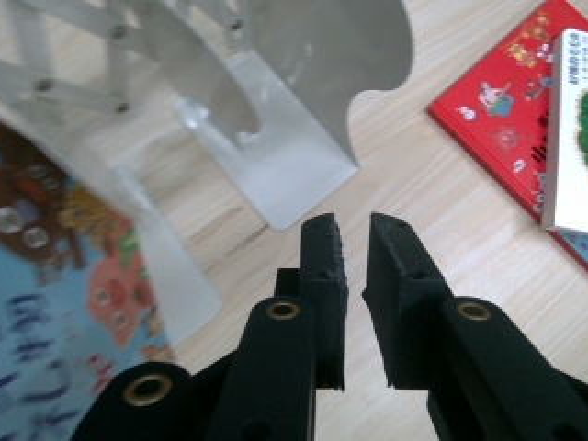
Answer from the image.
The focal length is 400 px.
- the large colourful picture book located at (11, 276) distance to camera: 17 cm.
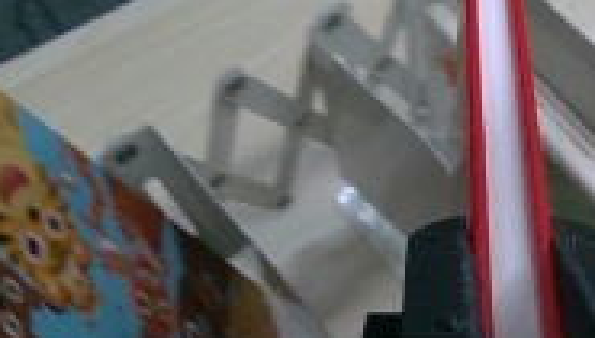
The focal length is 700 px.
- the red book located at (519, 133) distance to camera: 12 cm.
